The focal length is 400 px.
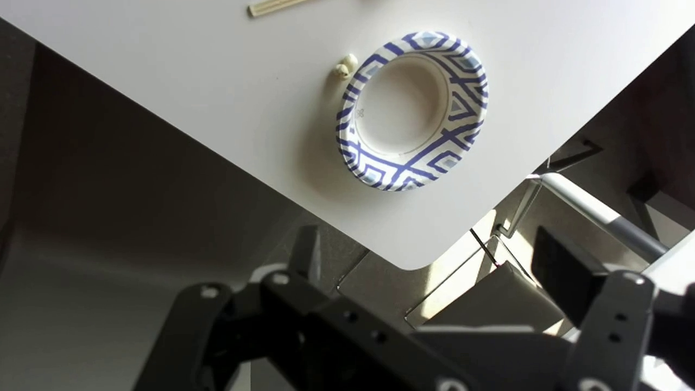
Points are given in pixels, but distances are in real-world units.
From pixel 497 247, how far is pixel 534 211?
0.212 m

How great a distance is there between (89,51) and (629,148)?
1.838 m

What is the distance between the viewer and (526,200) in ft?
5.111

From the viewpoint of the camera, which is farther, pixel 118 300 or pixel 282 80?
pixel 118 300

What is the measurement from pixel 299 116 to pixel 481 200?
0.263 metres

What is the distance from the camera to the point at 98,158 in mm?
631

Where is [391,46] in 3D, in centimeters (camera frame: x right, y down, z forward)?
(3.3, -11.9, 31.4)

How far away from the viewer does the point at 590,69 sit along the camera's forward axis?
1.468 ft

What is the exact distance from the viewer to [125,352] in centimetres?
65.3

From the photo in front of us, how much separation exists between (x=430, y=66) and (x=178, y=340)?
1.124ft

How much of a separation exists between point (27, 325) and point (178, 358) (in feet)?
2.311

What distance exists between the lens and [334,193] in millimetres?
419

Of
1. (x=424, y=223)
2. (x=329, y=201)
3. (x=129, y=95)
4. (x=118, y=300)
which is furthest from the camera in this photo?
(x=118, y=300)

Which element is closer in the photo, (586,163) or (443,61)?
(443,61)

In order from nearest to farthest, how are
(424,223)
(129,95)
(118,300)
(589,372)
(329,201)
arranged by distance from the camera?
(589,372), (129,95), (329,201), (424,223), (118,300)

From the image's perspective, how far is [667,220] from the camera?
173.4 centimetres

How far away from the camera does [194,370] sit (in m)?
0.081

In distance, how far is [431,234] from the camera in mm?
501

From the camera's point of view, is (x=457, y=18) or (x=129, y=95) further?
(x=457, y=18)

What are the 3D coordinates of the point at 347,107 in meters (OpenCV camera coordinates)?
(-0.002, -0.074, 0.329)

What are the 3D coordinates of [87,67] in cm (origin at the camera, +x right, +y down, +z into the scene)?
(-18.7, -9.3, 28.4)

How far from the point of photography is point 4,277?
628 millimetres

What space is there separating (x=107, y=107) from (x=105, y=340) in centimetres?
37.3
